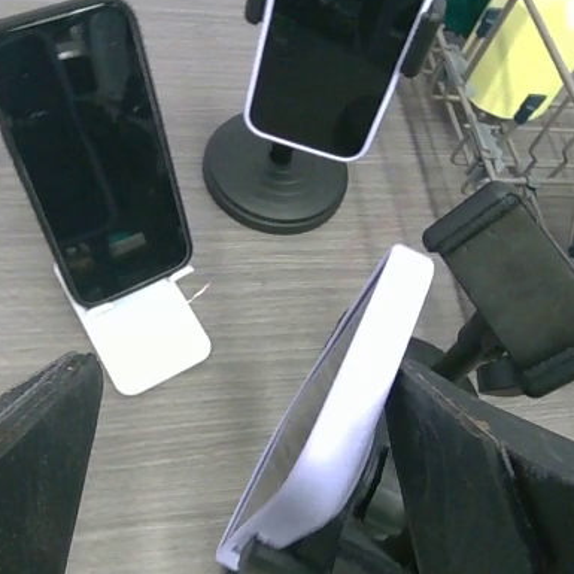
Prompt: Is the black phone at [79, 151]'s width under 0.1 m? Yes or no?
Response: Yes

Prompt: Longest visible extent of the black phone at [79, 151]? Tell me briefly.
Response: About 0.147 m.

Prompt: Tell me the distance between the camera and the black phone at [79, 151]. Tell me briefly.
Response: 0.280 m.

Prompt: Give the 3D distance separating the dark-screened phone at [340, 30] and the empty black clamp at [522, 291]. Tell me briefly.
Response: approx 0.162 m

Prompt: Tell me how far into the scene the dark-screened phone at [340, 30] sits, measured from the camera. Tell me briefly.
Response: 0.288 m or so.

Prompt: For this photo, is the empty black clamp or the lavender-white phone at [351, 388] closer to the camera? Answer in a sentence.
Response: I'd say the lavender-white phone.

